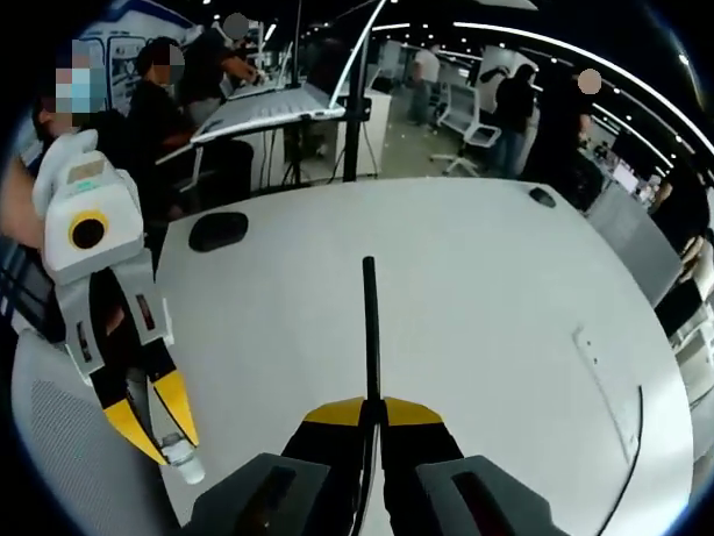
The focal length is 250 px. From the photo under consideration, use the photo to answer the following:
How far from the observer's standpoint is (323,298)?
0.283m

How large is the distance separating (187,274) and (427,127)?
4.117m

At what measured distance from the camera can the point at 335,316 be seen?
0.879 feet

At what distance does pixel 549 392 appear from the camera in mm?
211

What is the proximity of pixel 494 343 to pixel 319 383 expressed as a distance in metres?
0.212

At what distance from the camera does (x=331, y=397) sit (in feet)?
0.682

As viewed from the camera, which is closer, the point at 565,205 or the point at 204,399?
the point at 204,399

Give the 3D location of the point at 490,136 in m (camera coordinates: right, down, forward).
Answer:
(1.285, -1.309, 1.906)

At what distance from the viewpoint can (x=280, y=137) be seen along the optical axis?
151.0 cm

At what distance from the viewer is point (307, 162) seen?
2.020 m

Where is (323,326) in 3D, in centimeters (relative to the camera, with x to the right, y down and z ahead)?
(-3.6, 6.3, 25.9)

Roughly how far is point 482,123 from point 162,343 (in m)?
2.515

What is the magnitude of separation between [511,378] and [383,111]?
6.315ft

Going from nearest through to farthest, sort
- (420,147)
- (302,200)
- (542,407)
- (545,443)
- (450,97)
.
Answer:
(545,443) < (542,407) < (302,200) < (450,97) < (420,147)

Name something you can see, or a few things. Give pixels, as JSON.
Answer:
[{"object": "thin black cable", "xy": [368, 328]}]

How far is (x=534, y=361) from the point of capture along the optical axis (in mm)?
243

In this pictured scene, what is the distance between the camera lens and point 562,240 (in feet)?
1.488

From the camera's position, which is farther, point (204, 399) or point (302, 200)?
point (302, 200)
